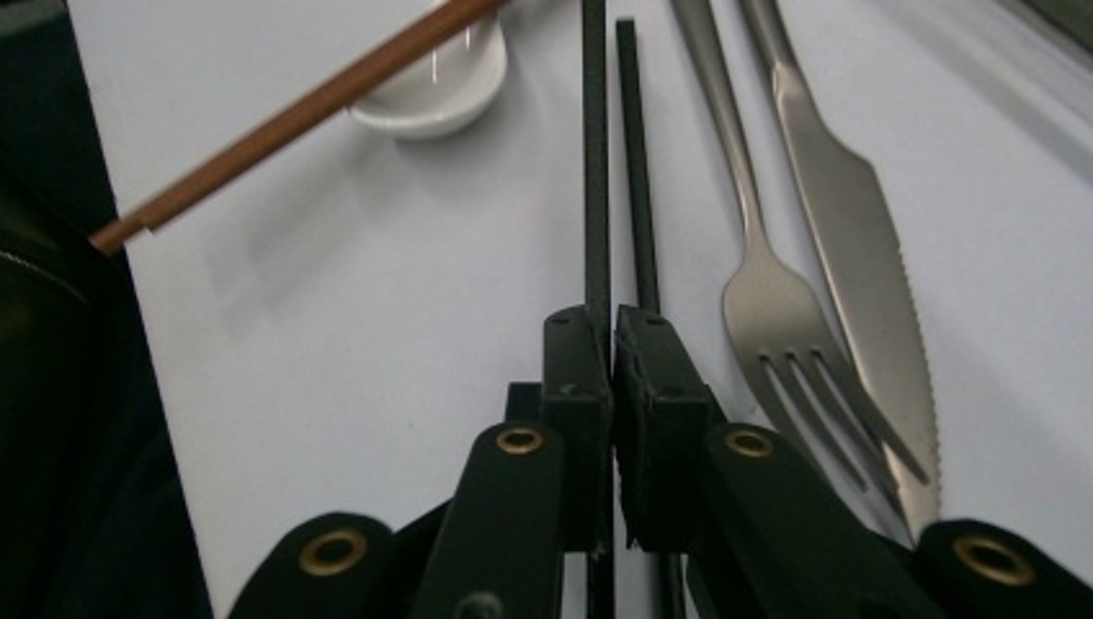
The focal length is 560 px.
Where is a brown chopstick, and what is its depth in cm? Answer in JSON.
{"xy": [145, 215], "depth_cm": 12.3}
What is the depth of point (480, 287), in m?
0.14
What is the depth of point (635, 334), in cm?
8.8
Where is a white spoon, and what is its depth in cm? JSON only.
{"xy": [434, 96], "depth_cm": 15.4}
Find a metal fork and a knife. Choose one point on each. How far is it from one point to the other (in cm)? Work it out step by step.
Metal fork: at (802, 380), depth ≈ 12.4 cm
Knife: at (841, 194), depth ≈ 14.1 cm
Offset in the image plane ≈ 4.8 cm
Depth offset = 14.1 − 12.4 = 1.7 cm
Straight-line distance = √(offset in the image plane² + depth offset²) = √(4.8² + 1.7²) = 5.1 cm
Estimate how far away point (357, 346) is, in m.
0.14
